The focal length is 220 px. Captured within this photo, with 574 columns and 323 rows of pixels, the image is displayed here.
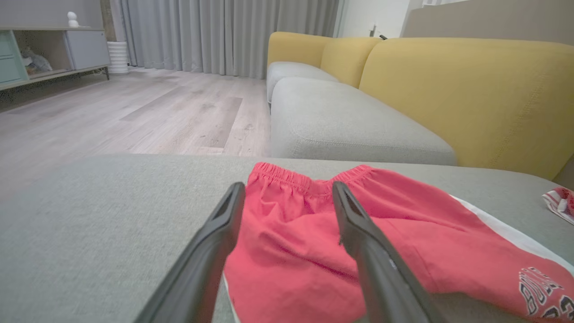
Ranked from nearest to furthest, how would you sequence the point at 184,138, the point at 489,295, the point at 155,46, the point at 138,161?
the point at 489,295
the point at 138,161
the point at 184,138
the point at 155,46

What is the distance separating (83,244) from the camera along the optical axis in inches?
7.93

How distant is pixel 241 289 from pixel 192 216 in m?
0.118

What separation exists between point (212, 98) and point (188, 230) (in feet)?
6.971

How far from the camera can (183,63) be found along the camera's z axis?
320.7cm

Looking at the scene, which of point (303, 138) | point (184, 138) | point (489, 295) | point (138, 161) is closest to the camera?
point (489, 295)

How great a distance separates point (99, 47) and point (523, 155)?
10.259 feet

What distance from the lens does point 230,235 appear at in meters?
0.082

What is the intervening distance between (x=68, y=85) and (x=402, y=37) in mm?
2926

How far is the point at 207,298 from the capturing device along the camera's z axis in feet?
0.208

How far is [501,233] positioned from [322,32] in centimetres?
364.9

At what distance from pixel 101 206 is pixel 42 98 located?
220.7 cm

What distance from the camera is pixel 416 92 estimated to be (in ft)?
3.134

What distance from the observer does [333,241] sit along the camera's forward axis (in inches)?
6.95

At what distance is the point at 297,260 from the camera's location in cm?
16.1

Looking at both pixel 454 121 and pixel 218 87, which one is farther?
pixel 218 87

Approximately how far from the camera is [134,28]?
9.574ft

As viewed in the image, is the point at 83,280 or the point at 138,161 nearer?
the point at 83,280

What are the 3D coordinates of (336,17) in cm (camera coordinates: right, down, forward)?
(71.3, -220.2, 308.3)

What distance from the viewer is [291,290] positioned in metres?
0.149

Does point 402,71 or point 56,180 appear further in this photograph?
point 402,71

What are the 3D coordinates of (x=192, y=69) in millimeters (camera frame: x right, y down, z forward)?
(-1414, -1531, 3262)

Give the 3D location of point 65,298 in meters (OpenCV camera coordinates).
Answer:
(-0.171, 0.098, 0.158)
